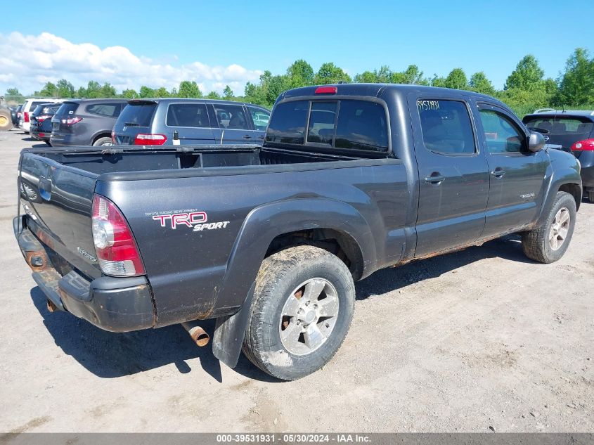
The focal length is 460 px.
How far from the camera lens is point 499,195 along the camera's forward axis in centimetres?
448

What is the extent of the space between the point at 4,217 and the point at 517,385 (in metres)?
7.50

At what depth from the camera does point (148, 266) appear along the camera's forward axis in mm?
2400

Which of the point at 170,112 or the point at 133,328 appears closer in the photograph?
the point at 133,328

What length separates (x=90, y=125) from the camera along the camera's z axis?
12.4 meters

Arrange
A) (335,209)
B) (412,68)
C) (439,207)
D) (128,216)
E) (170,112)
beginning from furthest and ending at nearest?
(412,68) → (170,112) → (439,207) → (335,209) → (128,216)

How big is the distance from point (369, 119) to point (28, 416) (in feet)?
10.4

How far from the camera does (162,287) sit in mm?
2457

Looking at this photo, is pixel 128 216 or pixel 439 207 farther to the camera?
pixel 439 207

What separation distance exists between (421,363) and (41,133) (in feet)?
56.7

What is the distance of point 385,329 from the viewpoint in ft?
12.7

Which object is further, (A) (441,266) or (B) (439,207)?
(A) (441,266)

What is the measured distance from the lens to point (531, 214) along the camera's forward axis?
5.03m

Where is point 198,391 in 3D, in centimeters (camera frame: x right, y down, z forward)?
(-64, 111, 302)

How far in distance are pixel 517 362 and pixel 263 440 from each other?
2.01 meters

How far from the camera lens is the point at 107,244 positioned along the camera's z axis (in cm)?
234

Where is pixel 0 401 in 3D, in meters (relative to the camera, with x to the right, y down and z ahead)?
(-1.85, 1.11, 2.88)

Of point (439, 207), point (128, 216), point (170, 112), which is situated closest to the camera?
point (128, 216)

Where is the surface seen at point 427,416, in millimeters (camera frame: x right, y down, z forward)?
(789, 1177, 2803)

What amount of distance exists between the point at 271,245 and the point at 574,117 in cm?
828

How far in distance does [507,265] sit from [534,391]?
274 cm

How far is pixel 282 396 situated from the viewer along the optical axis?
3.00m

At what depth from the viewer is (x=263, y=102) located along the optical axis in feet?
201
